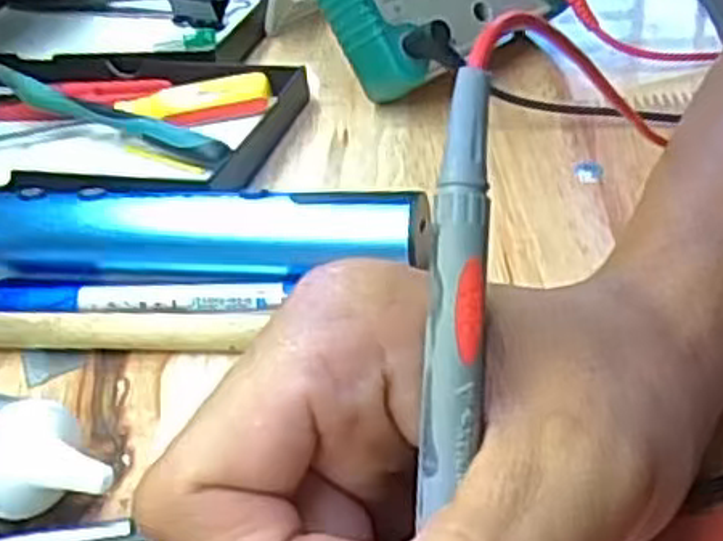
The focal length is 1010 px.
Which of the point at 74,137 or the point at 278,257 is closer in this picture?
the point at 278,257

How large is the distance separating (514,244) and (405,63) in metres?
0.10

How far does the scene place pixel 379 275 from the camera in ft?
0.59

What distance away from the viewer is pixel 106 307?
0.33m

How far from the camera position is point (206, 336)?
31.1cm

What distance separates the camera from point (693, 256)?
22.6 centimetres

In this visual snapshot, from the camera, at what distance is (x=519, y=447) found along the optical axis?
16.3 cm

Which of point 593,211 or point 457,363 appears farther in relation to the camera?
point 593,211

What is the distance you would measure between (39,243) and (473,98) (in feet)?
0.70

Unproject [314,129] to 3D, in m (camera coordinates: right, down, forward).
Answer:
(-0.019, -0.059, 0.416)

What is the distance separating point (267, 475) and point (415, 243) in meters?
0.16

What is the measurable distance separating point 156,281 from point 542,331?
17.7cm

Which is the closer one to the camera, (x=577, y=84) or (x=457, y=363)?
(x=457, y=363)

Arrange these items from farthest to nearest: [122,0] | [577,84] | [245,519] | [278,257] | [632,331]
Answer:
[122,0], [577,84], [278,257], [632,331], [245,519]

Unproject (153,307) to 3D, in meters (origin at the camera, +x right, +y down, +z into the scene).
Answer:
(-0.065, 0.011, 0.323)

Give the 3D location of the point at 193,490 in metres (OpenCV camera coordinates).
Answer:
(-0.026, 0.034, 0.163)

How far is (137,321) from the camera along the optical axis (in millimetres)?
317

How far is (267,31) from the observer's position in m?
0.49

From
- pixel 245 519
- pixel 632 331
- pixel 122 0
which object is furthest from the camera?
pixel 122 0

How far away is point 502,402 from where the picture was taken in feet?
0.57

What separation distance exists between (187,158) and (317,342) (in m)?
0.23

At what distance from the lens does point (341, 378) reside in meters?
0.17

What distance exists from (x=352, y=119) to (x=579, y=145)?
0.10 m
